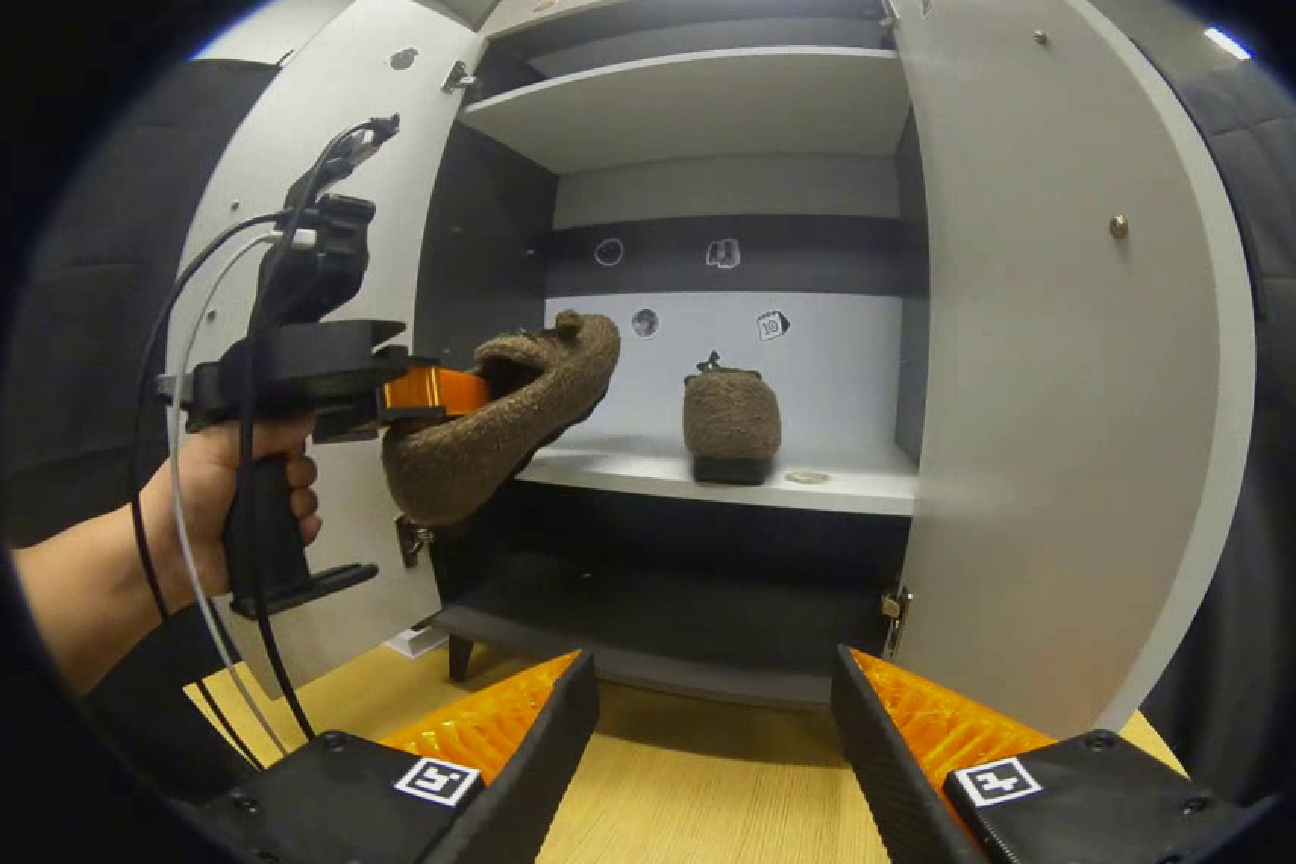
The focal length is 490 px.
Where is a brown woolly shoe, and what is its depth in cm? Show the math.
Position in the image: (732, 420)
Edges: (684, 418), (779, 418)
Span in pixels = 779 − 684 = 95 px
Actual span ≈ 6.7 cm
Distance from the camera = focal length × actual span ÷ span in pixels = 490 × 6.7 ÷ 95 = 34.6 cm
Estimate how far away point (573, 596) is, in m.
0.489
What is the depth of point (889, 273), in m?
0.547
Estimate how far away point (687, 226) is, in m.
0.585
